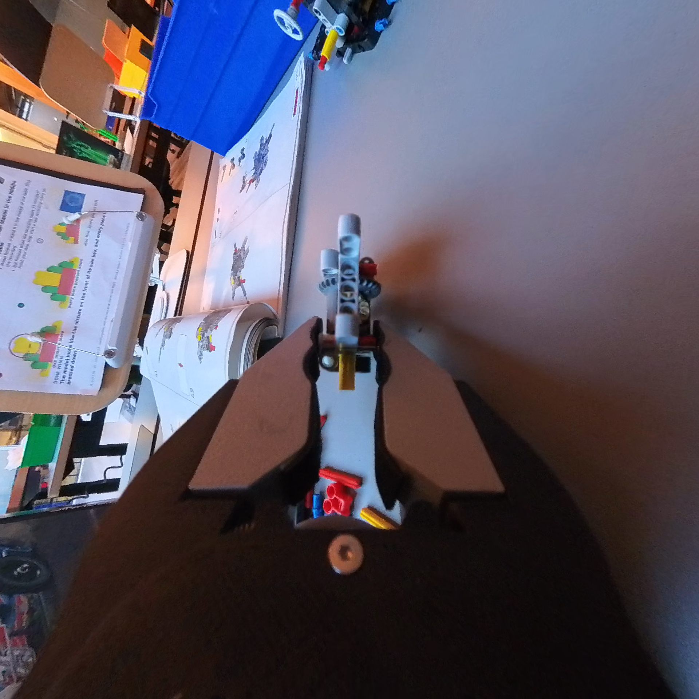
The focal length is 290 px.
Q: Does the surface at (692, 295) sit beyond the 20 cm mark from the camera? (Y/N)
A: N
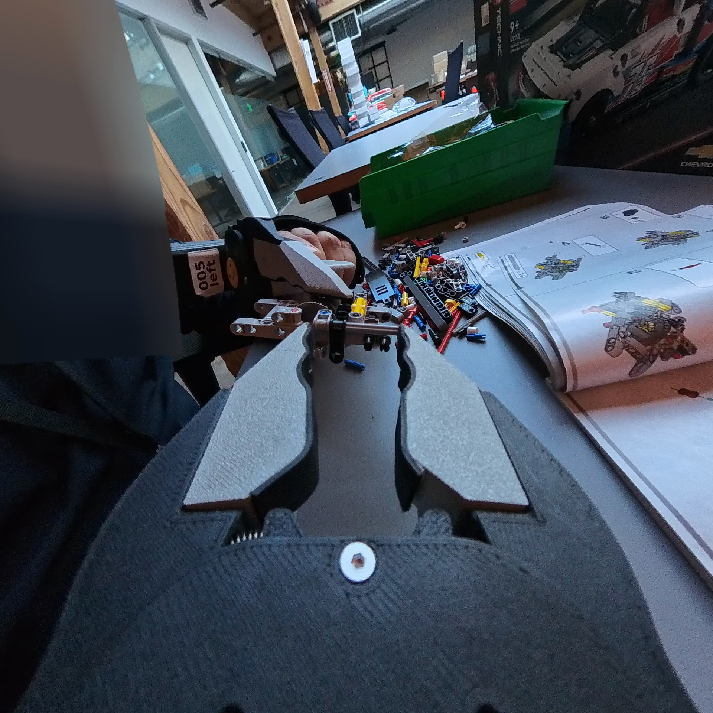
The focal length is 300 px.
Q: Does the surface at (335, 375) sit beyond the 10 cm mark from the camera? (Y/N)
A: Y
